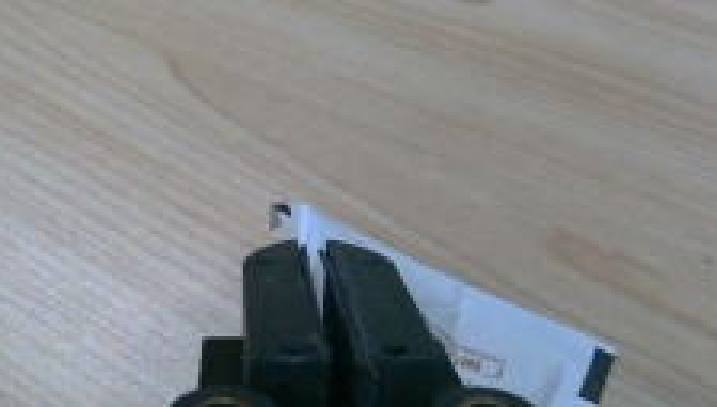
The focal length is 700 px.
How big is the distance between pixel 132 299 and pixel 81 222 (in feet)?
0.07

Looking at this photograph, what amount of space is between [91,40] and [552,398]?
125 mm

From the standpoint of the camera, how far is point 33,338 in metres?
0.12

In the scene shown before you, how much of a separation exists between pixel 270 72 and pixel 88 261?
0.195 ft

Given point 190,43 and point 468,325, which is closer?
point 468,325

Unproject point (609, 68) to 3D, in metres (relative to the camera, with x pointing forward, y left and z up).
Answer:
(0.166, -0.054, 0.029)

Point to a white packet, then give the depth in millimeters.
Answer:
[510,344], 111 millimeters

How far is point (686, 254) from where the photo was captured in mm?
144

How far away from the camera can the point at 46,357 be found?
12.1 centimetres

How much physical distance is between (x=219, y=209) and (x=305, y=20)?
0.05 metres

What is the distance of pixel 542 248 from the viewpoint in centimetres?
14.2

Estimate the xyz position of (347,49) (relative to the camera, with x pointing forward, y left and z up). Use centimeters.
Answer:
(16.4, 0.3, 3.5)

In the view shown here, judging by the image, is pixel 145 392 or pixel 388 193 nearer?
pixel 145 392

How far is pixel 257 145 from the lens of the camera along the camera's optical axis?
14.9 centimetres

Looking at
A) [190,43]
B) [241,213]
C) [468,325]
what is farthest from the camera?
[190,43]

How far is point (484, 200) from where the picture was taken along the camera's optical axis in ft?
0.48

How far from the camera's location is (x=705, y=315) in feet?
0.45

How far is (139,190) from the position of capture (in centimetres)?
14.1
